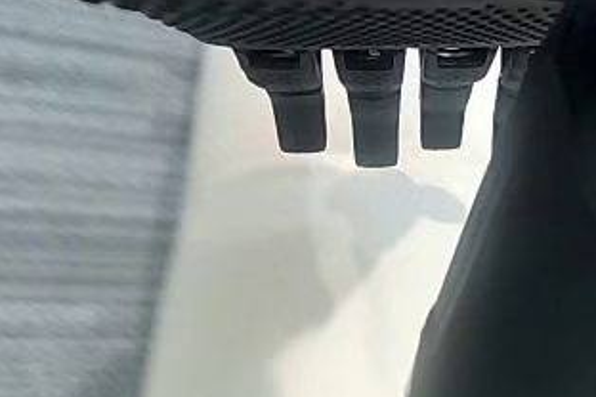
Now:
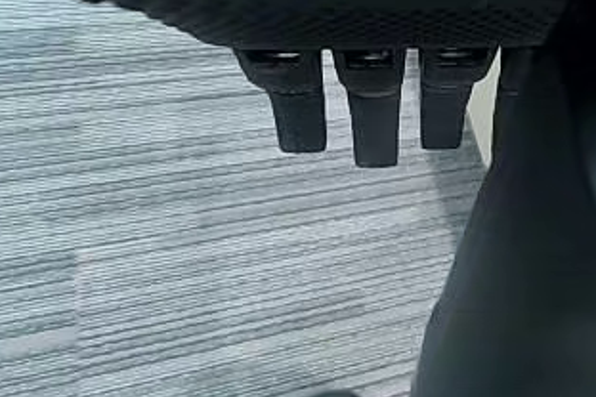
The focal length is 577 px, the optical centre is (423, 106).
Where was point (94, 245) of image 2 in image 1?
out of view
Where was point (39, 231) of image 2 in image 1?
out of view
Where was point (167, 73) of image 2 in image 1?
out of view
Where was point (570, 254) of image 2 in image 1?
on the gripper
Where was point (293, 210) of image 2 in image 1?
out of view
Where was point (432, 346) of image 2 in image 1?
on the gripper
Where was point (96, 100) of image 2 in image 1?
out of view
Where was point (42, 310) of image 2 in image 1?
out of view
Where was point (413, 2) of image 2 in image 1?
on the gripper
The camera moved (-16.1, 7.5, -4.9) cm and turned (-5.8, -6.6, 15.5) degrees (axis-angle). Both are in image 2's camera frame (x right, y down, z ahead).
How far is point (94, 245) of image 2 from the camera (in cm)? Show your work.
In image 1: out of view, so can't triangulate
Depth by eye ≈ 50.3 cm
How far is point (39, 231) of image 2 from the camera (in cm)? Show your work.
In image 1: out of view, so can't triangulate
Depth by eye ≈ 49.8 cm
